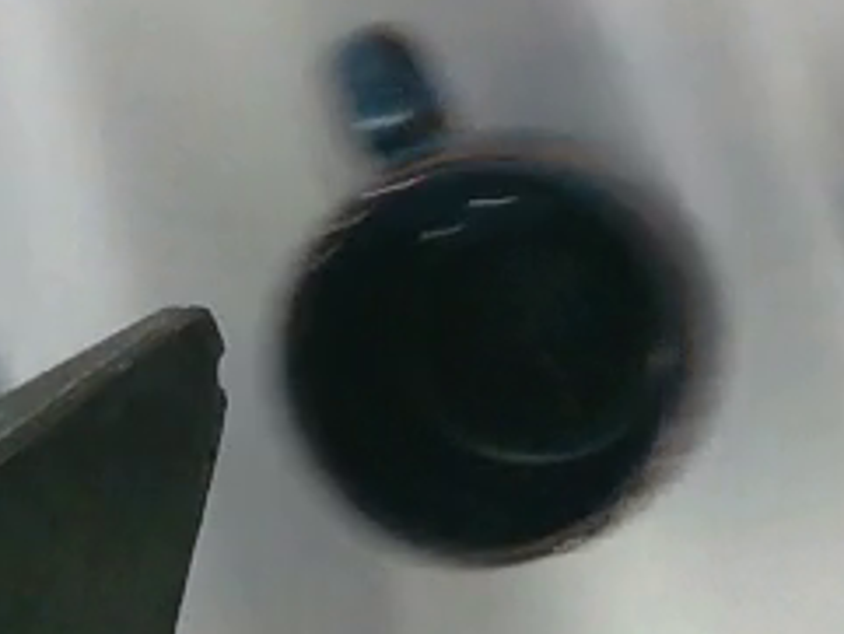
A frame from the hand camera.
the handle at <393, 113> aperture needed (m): 0.017
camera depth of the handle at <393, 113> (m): 0.259
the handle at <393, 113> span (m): 0.026
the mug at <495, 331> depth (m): 0.294
